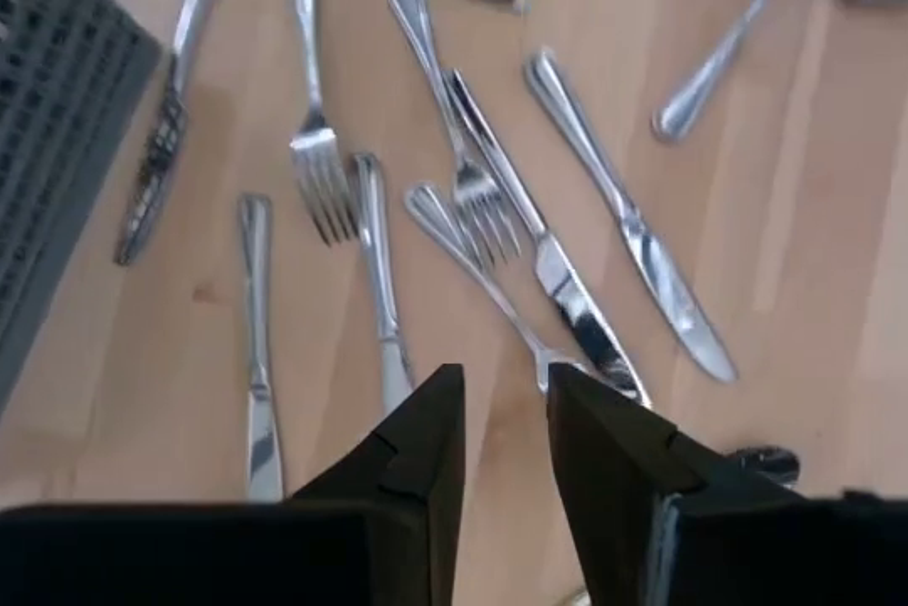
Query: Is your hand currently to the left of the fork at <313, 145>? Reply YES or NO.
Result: NO.
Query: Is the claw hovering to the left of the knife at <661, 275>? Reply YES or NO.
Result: YES.
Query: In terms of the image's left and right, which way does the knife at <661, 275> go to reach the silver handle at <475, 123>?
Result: Left.
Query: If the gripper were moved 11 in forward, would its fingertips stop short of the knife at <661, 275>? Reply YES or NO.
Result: NO.
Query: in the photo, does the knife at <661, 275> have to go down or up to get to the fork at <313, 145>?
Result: Up.
